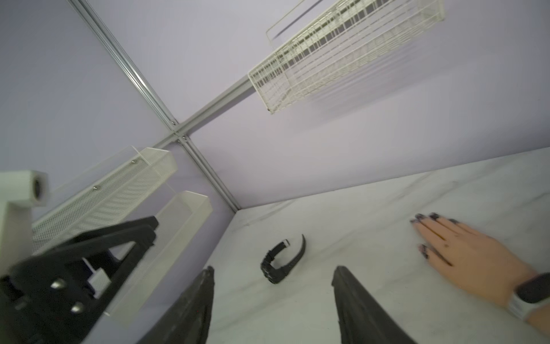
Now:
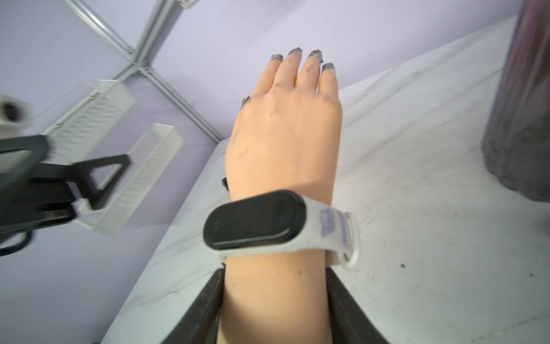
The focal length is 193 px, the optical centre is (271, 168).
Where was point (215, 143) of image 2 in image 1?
[233, 211]
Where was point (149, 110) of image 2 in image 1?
[179, 175]
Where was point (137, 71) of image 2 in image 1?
[176, 140]
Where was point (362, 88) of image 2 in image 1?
[400, 185]
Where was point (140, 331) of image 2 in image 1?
out of view
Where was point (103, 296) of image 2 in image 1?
out of view
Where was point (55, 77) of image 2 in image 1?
[106, 141]
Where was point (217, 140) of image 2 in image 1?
[235, 209]
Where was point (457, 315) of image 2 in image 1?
out of view
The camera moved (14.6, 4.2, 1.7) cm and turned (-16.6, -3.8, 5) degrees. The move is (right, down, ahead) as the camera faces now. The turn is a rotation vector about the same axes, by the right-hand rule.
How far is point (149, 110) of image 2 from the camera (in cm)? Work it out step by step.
Same point in image 1: (179, 175)
Lens distortion: small
With the camera's turn undone = (179, 175) rotated by (16.6, 3.8, -5) degrees = (191, 126)
Disparity in x = 191 − 149 = 42 px
Pixels from centre = 191 − 271 = -80 px
Depth = (focal length × move right − pixels from centre × move ahead) ÷ disparity = (193 × 14.6 − (-80) × 1.7) ÷ 42 = (2817.8 − (-136)) ÷ 42 = 2953.8 ÷ 42 = 70.3 cm
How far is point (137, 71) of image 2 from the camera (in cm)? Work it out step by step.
Same point in image 1: (176, 140)
Lens distortion: small, but non-square pixels can throw off triangulation
Estimated depth ≈ 69.6 cm
